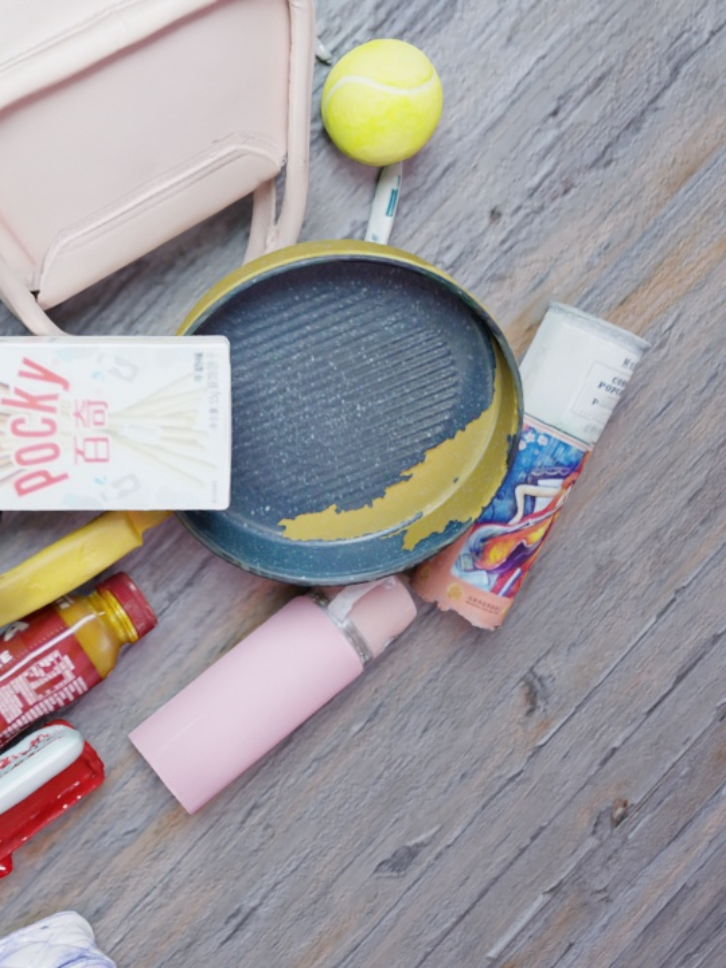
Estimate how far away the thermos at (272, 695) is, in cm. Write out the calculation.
Edge pixels: (158, 776), (398, 575)
Actual size parallel to the image plane ≈ 20.1 cm
Apparent size = √((398 - 158)² + (776 - 575)²) = 313 px
Focal length ≈ 1230 px
Depth = focal length × actual size / apparent size = 1230 × 20.1 / 313 = 79.0 cm
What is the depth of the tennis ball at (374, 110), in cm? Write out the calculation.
Edge pixels: (381, 38), (381, 166)
Actual size parallel to the image plane ≈ 7.0 cm
Apparent size = 166 - 38 = 128 px
Depth = focal length × actual size / apparent size = 1230 × 7.0 / 128 = 67.3 cm
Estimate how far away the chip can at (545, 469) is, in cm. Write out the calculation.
Edge pixels: (601, 318), (445, 610)
Actual size parallel to the image plane ≈ 22.2 cm
Apparent size = √((601 - 445)² + (610 - 318)²) = 331 px
Depth = focal length × actual size / apparent size = 1230 × 22.2 / 331 = 82.5 cm
